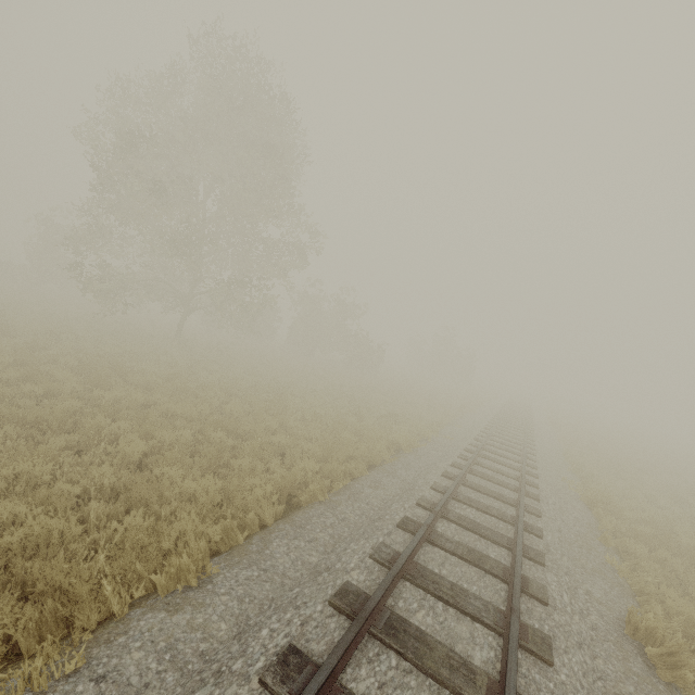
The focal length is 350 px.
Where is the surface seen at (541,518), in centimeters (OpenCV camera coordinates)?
(474, 418, 849)

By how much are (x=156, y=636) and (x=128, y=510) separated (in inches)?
124

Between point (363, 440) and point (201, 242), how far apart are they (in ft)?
44.8

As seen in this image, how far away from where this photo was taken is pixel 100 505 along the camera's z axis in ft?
17.5

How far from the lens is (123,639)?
3391mm

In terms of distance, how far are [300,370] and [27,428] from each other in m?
15.7

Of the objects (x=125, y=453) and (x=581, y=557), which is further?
(x=581, y=557)

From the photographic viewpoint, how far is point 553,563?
6559 millimetres

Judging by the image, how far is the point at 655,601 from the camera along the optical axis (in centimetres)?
690

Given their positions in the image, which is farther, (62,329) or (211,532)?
(62,329)

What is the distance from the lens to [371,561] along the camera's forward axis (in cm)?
522

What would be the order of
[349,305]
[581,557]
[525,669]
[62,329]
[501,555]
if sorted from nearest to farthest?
[525,669], [501,555], [581,557], [62,329], [349,305]

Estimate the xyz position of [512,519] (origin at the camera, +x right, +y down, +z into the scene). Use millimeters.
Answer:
(3704, 3875, 7824)

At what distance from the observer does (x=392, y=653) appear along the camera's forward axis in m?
3.78

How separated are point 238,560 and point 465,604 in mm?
3176

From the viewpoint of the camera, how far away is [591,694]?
4.00 metres

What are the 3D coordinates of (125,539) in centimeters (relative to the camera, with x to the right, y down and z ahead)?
(-295, 255, 462)

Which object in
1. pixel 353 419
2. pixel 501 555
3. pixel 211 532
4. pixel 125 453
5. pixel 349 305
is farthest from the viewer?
pixel 349 305

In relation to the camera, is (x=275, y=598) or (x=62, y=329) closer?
(x=275, y=598)

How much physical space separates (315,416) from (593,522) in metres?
9.07

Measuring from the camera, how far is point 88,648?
3281 mm

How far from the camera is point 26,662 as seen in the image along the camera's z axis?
292 centimetres

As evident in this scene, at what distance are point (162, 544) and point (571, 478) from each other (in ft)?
47.9
